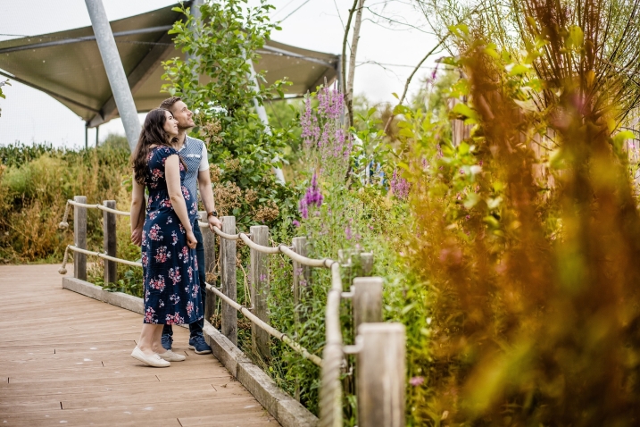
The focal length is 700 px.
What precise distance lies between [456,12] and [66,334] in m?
3.88

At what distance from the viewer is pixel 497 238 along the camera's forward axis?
2.26m

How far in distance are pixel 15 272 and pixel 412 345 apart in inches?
322

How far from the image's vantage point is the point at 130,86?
40.6 ft

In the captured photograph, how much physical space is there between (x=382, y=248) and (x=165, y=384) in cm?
163

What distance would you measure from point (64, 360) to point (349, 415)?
8.42 ft

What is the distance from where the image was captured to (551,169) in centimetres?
216

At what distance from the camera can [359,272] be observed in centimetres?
272

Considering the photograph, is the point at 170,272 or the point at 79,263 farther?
the point at 79,263

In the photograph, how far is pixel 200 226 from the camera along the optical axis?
17.1 ft

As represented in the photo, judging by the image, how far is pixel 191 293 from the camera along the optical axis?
443 centimetres

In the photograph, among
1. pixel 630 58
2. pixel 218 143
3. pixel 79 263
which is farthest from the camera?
pixel 79 263

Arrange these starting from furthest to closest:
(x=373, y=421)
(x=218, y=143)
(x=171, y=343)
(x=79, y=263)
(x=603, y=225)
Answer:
(x=79, y=263) > (x=218, y=143) > (x=171, y=343) > (x=603, y=225) > (x=373, y=421)

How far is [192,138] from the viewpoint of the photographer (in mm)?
4758

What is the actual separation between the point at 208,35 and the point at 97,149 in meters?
7.31

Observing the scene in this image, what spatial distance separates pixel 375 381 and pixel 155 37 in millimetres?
10472

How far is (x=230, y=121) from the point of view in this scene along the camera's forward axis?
247 inches

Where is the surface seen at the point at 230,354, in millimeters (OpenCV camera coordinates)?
(-549, 864, 4316)

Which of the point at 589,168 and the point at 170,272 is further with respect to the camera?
the point at 170,272

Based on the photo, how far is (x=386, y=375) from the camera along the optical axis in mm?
1654

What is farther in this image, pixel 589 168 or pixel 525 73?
pixel 525 73

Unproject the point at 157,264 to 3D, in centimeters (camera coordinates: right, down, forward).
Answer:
(-100, 32, 432)

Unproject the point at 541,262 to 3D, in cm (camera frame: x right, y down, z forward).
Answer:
(65, 14, 205)
